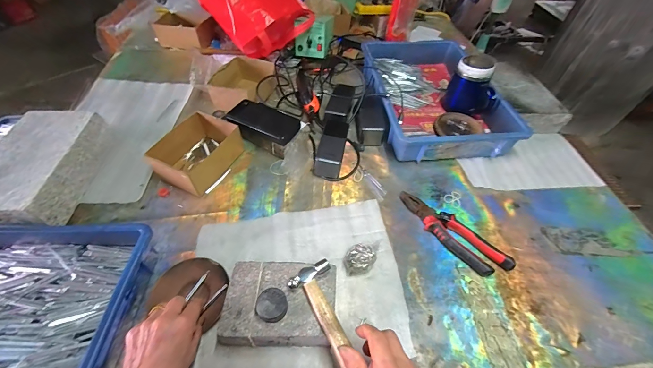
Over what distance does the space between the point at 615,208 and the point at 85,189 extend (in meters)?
1.060

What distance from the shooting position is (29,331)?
14.32 inches

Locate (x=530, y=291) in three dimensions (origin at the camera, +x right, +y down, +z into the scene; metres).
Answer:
(0.332, 0.175, 0.462)

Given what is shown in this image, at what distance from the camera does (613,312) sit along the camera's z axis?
445mm

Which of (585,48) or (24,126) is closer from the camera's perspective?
(24,126)

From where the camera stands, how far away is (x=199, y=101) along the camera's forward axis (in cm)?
76.2

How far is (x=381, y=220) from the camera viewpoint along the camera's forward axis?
1.749 ft

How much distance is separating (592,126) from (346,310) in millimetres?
1695

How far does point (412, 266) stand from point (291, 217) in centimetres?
22.9

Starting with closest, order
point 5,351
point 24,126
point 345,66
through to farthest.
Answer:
point 5,351, point 24,126, point 345,66

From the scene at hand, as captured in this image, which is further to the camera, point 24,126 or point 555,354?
point 24,126

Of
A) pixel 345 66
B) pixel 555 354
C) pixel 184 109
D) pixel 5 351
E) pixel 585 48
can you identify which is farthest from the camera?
pixel 585 48

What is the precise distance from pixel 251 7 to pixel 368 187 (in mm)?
562

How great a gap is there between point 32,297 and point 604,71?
6.569 ft

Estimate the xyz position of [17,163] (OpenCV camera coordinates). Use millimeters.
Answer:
(-533, -35, 488)

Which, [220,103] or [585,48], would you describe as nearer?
[220,103]

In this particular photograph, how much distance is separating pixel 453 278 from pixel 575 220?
31.4 centimetres

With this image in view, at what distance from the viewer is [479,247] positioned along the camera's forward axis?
19.53 inches

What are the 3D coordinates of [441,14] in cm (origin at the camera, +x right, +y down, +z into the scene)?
(47.6, -70.3, 118.0)

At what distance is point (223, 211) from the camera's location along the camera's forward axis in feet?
1.743

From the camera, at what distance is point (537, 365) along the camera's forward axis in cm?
39.4

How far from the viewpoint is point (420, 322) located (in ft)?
1.400

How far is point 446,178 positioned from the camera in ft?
1.981
